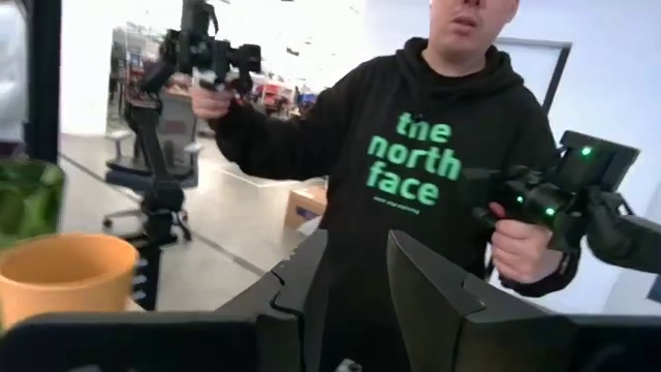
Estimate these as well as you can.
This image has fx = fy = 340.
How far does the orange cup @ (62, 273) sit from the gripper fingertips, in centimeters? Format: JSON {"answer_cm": 28.9}
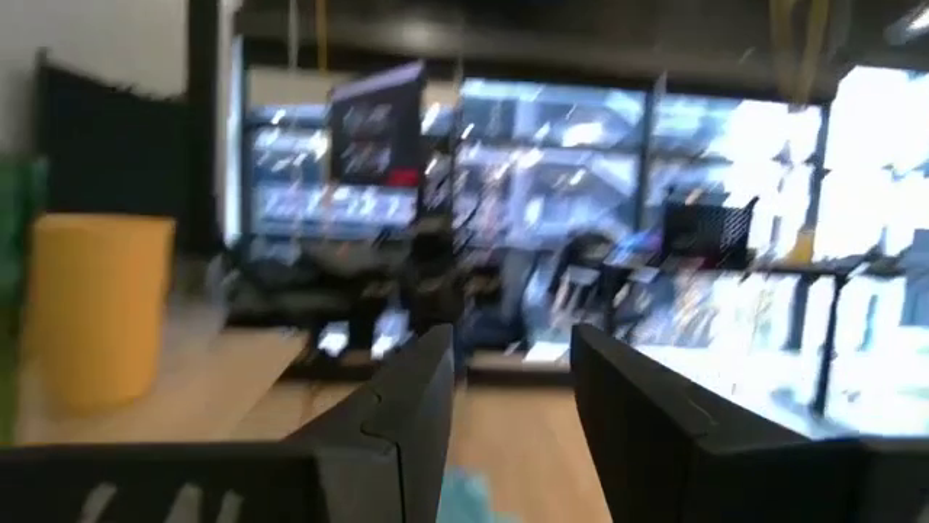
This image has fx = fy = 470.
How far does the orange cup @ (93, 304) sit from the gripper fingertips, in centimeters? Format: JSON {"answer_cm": 30.8}
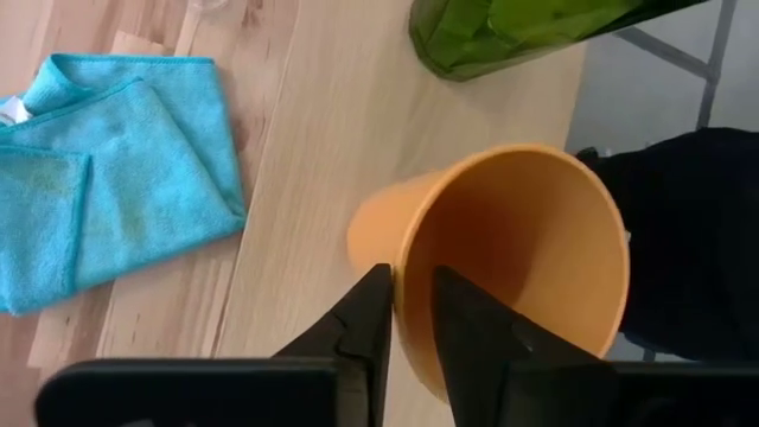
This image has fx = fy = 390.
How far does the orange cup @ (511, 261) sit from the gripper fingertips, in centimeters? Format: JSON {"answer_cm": 7.3}
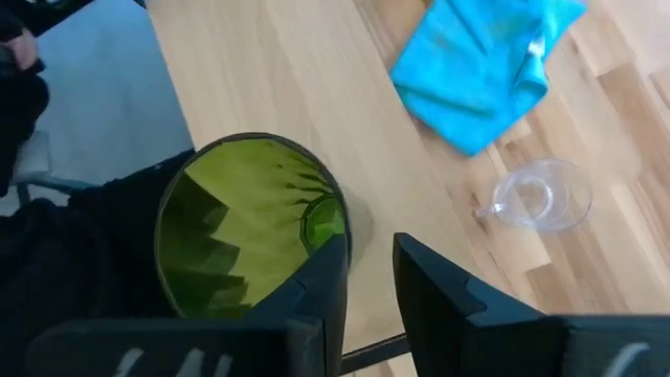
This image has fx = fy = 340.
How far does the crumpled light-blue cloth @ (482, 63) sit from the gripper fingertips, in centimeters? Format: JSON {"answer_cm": 38.2}
